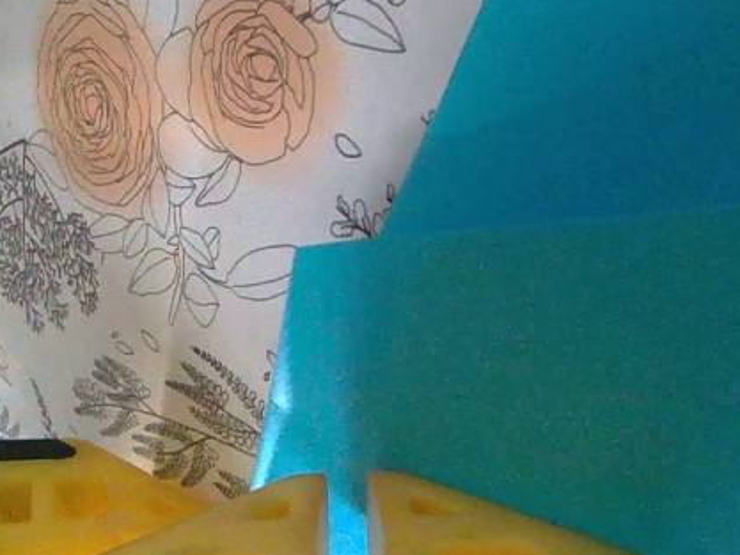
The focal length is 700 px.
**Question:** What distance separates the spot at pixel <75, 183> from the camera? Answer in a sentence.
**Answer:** The distance from the camera to the spot at pixel <75, 183> comes out to 13.7 cm.

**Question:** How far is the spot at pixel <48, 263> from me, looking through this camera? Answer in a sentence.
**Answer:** The camera sees the spot at pixel <48, 263> at a depth of 15.2 cm.

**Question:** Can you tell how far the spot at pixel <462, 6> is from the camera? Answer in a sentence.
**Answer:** The spot at pixel <462, 6> lies at roughly 7.9 cm from the camera.

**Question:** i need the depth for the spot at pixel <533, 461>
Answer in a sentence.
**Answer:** Measured from the camera, the spot at pixel <533, 461> is 7.2 cm away.

